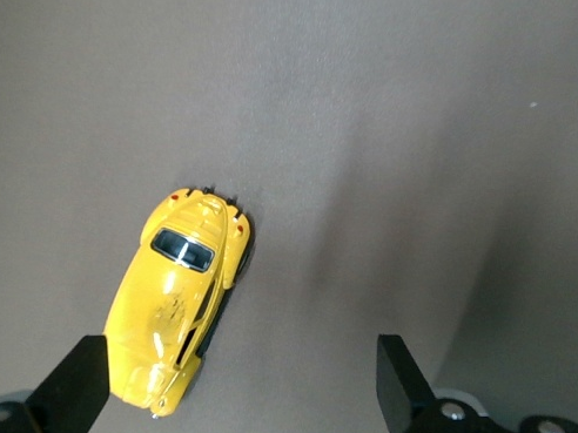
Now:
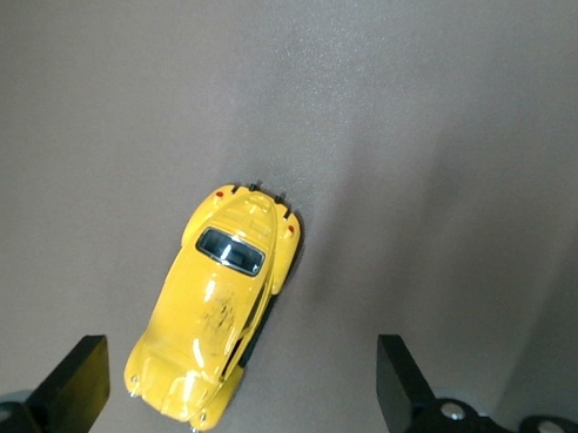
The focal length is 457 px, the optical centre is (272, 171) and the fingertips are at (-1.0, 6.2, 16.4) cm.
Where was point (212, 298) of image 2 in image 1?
[167, 293]
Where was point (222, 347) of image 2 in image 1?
[175, 338]
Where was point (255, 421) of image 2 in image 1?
[216, 408]
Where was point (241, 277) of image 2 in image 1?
[192, 273]
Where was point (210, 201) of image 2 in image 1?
[166, 203]
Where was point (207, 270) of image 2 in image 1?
[162, 268]
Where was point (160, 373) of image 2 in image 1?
[120, 364]
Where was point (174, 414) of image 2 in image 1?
[136, 402]
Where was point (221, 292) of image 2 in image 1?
[174, 287]
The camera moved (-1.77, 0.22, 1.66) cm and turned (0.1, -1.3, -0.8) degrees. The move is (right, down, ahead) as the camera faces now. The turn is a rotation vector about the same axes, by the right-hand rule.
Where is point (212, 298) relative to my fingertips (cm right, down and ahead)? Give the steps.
Match in image 1: (167, 293)
Lens distortion: small
Without the rotation = (167, 293) rotated by (-0.1, 1.3, 0.8) degrees = (176, 292)
Disparity in x = 176 - 212 = -36 px
Pixels from centre = 176 - 272 = -96 px
Depth = (focal length * move right - pixels from centre * move ahead) / disparity = (457 * (-1.77) - (-96) * 1.66) / (-36) = (-808.89 - (-159.36)) / (-36) = -649.53 / (-36) = 18.0 cm
Right of the camera = (x - centre x) * depth / focal length = (212 - 272) * 18.0 / 457 = -2.4 cm
Down from the camera = (y - centre y) * depth / focal length = (298 - 171) * 18.0 / 457 = 5.0 cm
From the fingertips = (right, down, depth) - fingertips = (-2.4, 5.0, 18.0) - (-1.0, 6.2, 16.4) = (-1.4, -1.2, 1.6) cm
Between the fingers? no
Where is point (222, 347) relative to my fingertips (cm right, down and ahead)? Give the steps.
Match in image 1: (175, 338)
Lens distortion: small
Without the rotation = (175, 338) rotated by (-0.1, 1.3, 0.8) degrees = (183, 337)
Disparity in x = 183 - 222 = -39 px
Pixels from centre = 183 - 272 = -89 px
Depth = (focal length * move right - pixels from centre * move ahead) / disparity = (457 * (-1.77) - (-89) * 1.66) / (-39) = (-808.89 - (-147.74)) / (-39) = -661.15 / (-39) = 17.0 cm
Right of the camera = (x - centre x) * depth / focal length = (222 - 272) * 17.0 / 457 = -1.9 cm
Down from the camera = (y - centre y) * depth / focal length = (347 - 171) * 17.0 / 457 = 6.5 cm
From the fingertips = (right, down, depth) - fingertips = (-1.9, 6.5, 17.0) - (-1.0, 6.2, 16.4) = (-0.9, 0.3, 0.6) cm
Between the fingers? yes
